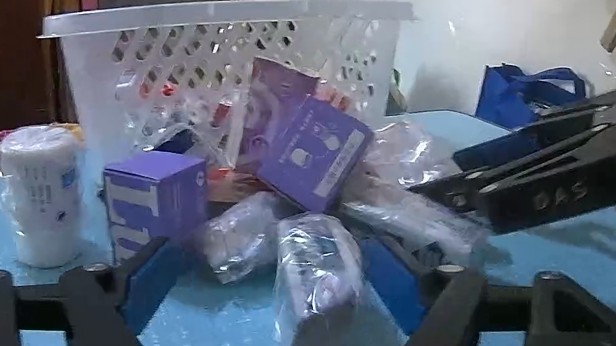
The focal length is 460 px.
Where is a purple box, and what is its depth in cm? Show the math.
Pixel: (318, 150)
Opposite edges: (287, 196), (341, 112)
Size in pixels = √((341 - 287)² + (196 - 112)²) = 100 px
Physical size ≈ 5.0 cm
Distance from the camera = focal length × physical size / size in pixels = 460 × 5.0 / 100 = 23.0 cm
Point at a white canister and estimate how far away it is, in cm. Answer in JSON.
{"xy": [37, 158], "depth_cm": 20.0}
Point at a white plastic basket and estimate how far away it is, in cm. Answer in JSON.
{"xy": [150, 72], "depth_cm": 29.4}
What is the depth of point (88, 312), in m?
0.078
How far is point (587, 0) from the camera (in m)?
0.644
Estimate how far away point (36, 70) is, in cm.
220.2
